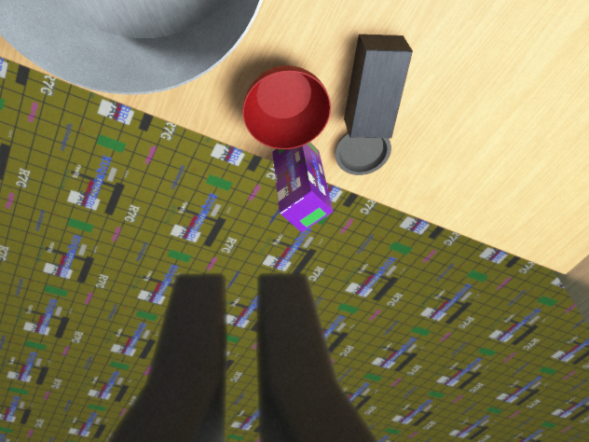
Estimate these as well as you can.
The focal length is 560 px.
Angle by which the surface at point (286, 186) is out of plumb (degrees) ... 0
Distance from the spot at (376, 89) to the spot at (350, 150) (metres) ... 0.103
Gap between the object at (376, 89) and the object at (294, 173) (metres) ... 0.045
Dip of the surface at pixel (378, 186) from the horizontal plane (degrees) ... 0
